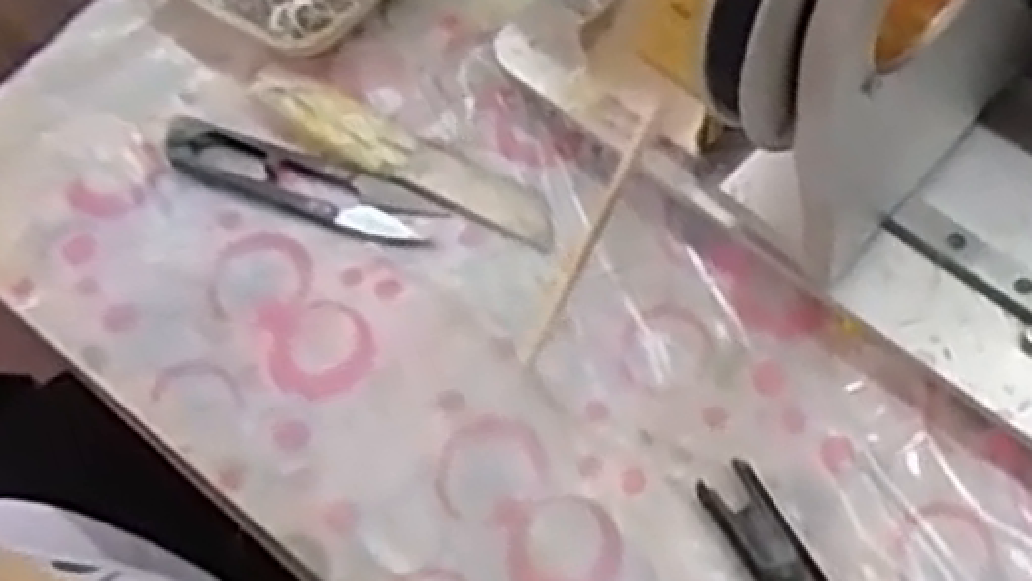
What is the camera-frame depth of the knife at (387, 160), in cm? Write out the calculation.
Edges: (252, 81), (551, 235)
Real size parallel to the image plane ≈ 12.0 cm
Size in pixels = sqrt((551 - 252)^2 + (235 - 81)^2) = 336 px
Focal length ≈ 1420 px
Distance = focal length * real size / size in pixels = 1420 * 12.0 / 336 = 50.7 cm
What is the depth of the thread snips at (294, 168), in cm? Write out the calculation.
Edges: (164, 143), (428, 237)
Real size parallel to the image plane ≈ 9.9 cm
Size in pixels = sqrt((428 - 164)^2 + (237 - 143)^2) = 280 px
Distance = focal length * real size / size in pixels = 1420 * 9.9 / 280 = 50.2 cm
